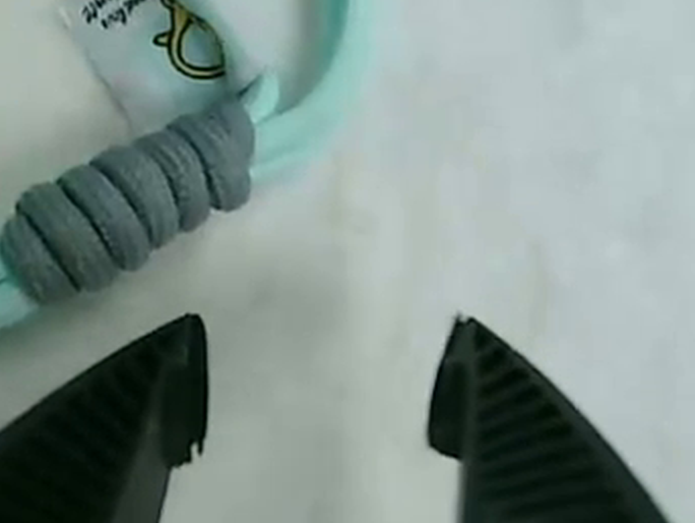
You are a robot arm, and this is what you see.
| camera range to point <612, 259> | 6.6 inches |
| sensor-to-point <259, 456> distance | 6.0 inches |
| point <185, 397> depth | 4.9 inches |
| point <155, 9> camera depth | 5.9 inches |
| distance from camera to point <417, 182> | 6.4 inches |
